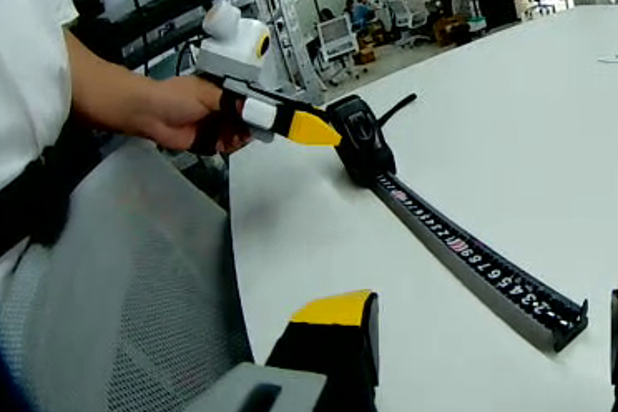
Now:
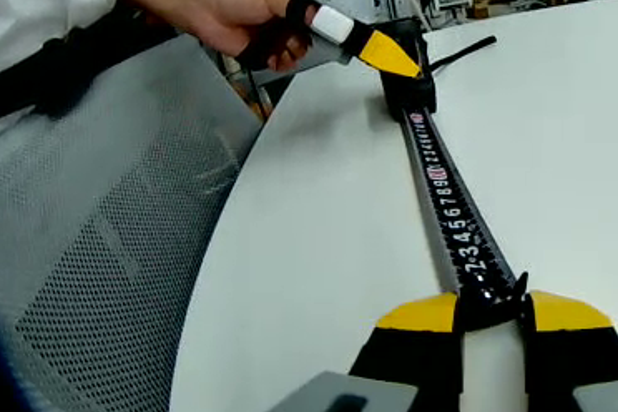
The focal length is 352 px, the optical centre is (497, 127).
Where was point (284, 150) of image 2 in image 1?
[269, 235]
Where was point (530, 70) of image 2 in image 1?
[460, 120]
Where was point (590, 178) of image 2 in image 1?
[545, 200]
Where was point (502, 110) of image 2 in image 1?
[453, 161]
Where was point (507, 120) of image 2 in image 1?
[461, 169]
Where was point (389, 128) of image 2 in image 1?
[361, 196]
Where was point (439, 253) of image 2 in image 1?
[463, 280]
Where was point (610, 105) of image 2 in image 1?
[538, 139]
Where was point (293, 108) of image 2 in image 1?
[250, 193]
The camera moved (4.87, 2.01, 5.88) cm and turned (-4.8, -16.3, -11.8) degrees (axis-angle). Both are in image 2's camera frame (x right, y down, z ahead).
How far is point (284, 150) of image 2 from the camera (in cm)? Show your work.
Same point in image 1: (269, 235)
Lens distortion: too large to triangulate
Depth: about 29.0 cm
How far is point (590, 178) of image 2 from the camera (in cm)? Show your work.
Same point in image 1: (545, 200)
Lens distortion: small
Corrected for the turn = (545, 200) rotated by (4.8, 16.3, 11.8) degrees = (637, 194)
Disparity in x = 637 - 590 = 47 px
Pixels from centre = 637 - 497 = 140 px
Depth = (focal length * move right - pixels from centre * move ahead) / disparity = (352 * 4.87 - 140 * 5.88) / 47 = (1714.24 - 823.2) / 47 = 891.04 / 47 = 19.0 cm
